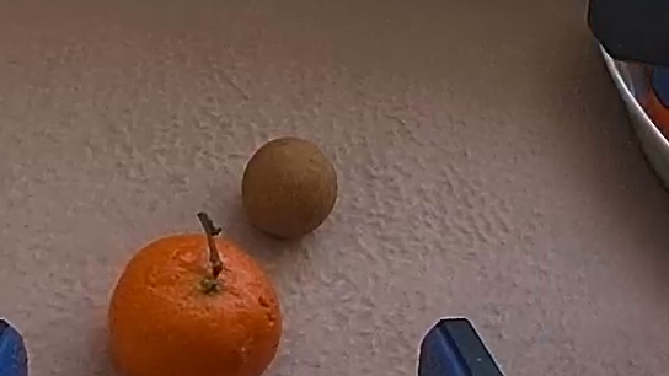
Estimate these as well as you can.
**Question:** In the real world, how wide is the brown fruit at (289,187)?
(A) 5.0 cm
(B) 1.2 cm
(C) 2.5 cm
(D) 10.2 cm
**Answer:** (C) 2.5 cm

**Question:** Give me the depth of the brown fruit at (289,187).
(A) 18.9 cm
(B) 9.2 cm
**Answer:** (A) 18.9 cm

